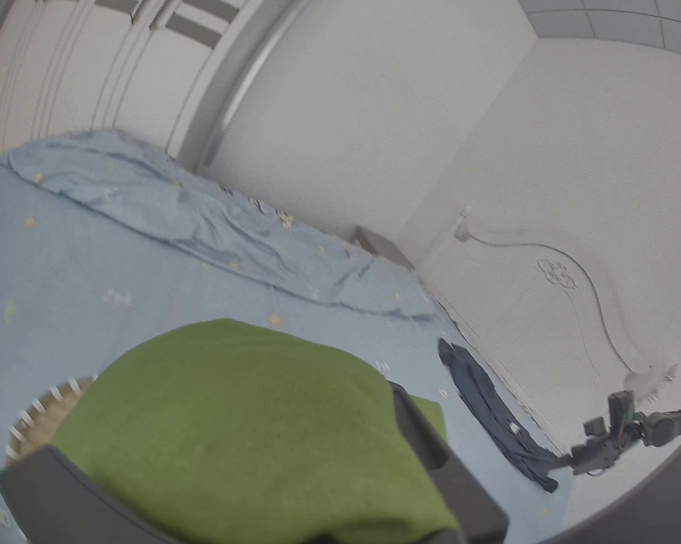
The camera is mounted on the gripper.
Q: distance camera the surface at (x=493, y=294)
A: 1081 millimeters
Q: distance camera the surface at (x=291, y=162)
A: 1443 millimeters
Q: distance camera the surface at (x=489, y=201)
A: 1271 millimeters
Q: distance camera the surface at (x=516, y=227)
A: 1070 millimeters
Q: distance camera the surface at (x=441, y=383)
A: 663 millimeters
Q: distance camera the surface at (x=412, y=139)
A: 1533 millimeters
